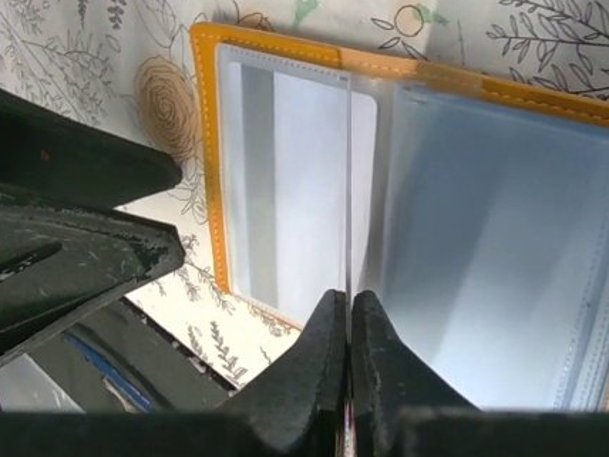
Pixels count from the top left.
- How far does the camera sit from point column 602, row 312? Give it in cm. Use a full sentence.
- From where the picture was taken, point column 602, row 312 is about 14.2 centimeters away.
- Please report the distance between the lens and point column 174, row 184. Give it in cm. Use a full sentence.
- Seen from the camera, point column 174, row 184 lies at a depth of 24.1 centimeters.
- How far off is point column 335, row 37 from whoever took this picture? Give it in cm. Use a full sentence.
- From where the picture was taken, point column 335, row 37 is about 17.3 centimeters away.
- Calculate the distance from point column 579, row 90 to point column 174, row 184. Give it in cm. Use a full sentence.
- The estimated distance from point column 174, row 184 to point column 579, row 90 is 15.5 centimeters.
- how far apart point column 514, row 295 and point column 305, row 140
Give it in cm. Use a full sentence.
- The straight-line distance between point column 514, row 295 and point column 305, row 140 is 7.5 centimeters.
